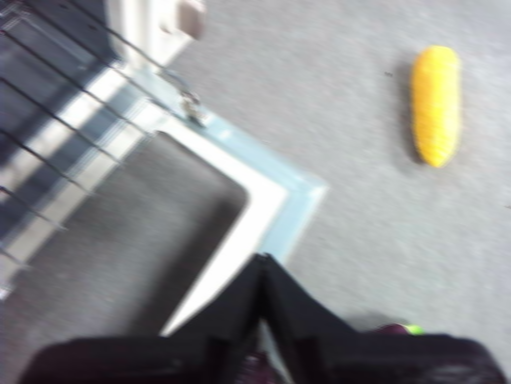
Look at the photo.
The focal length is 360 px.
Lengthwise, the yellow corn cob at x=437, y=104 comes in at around 129 millimetres.
